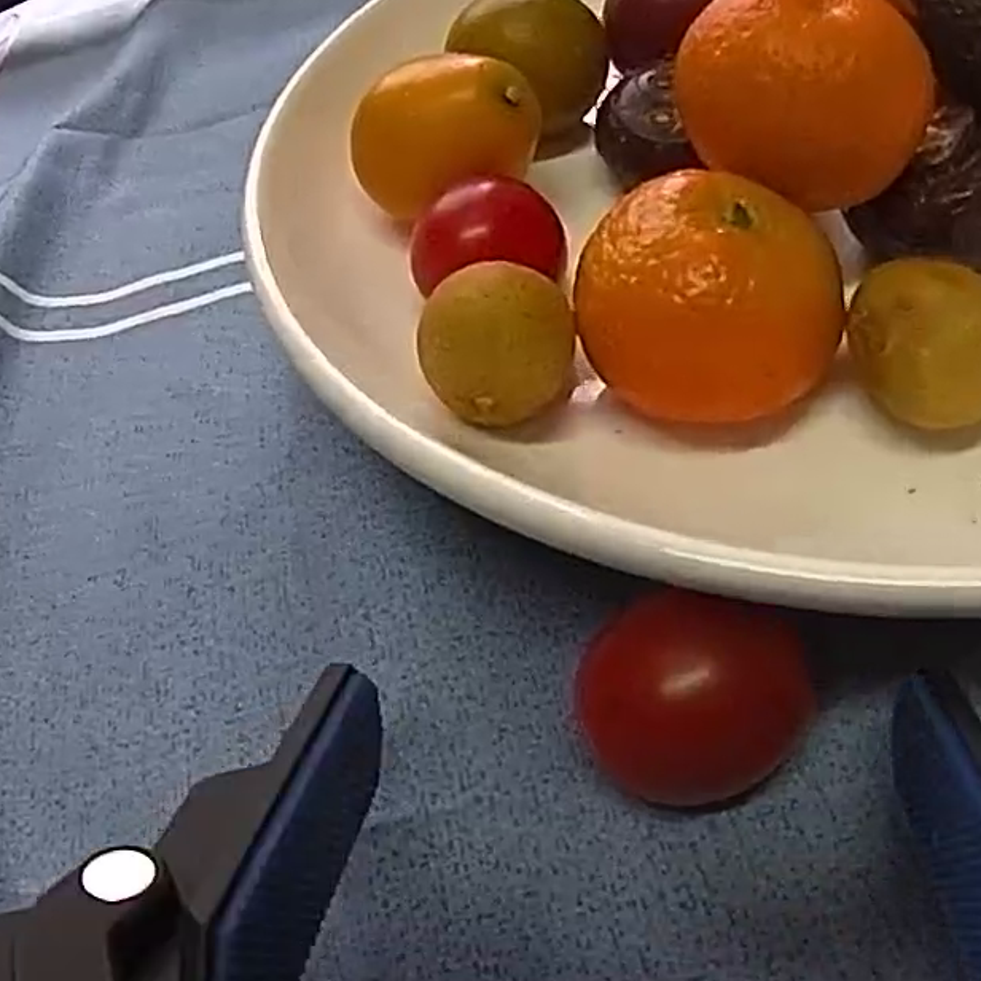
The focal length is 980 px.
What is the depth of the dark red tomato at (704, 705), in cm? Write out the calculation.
True size ≈ 2.9 cm
Edges: (577, 677), (802, 727)
Apparent size = √((802 - 577)² + (727 - 677)²) = 230 px
Distance from the camera = focal length × true size / apparent size = 980 × 2.9 / 230 = 12.4 cm
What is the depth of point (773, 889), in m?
0.117
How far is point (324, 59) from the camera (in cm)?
20.9
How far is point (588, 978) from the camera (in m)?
0.110
